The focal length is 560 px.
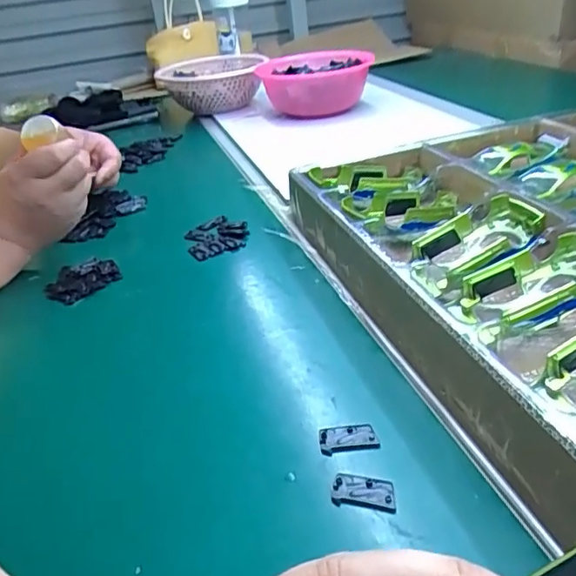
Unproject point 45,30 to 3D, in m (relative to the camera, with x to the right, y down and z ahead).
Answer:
(-0.458, -0.488, 1.060)

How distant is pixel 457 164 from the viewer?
0.540m

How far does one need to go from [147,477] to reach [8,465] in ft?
0.440

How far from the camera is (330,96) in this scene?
85.3 centimetres

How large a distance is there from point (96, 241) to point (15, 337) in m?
0.139

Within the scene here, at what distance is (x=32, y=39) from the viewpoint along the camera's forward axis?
109.2 centimetres

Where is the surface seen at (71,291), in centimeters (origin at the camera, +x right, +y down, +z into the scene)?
(-19.9, 0.4, 51.5)

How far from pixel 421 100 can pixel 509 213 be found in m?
0.722

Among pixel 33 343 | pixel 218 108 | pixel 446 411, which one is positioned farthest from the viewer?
pixel 218 108

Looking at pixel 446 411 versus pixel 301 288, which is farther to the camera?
pixel 301 288

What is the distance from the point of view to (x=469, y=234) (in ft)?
1.512

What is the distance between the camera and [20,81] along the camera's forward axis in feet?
3.996

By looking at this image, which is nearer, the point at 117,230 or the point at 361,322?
the point at 361,322

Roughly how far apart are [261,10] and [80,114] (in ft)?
1.493

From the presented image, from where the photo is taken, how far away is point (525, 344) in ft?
1.240

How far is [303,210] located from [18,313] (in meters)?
0.293

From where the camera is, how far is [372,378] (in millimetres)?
379

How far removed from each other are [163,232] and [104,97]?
1.744ft

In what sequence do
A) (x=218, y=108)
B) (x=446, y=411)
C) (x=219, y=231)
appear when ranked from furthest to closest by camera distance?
(x=218, y=108) > (x=219, y=231) > (x=446, y=411)

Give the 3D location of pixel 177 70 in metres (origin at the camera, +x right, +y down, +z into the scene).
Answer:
(-0.199, -0.390, 1.003)

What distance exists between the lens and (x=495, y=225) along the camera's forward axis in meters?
0.459

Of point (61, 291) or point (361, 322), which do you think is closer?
point (361, 322)

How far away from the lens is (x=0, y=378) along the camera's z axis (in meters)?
0.555
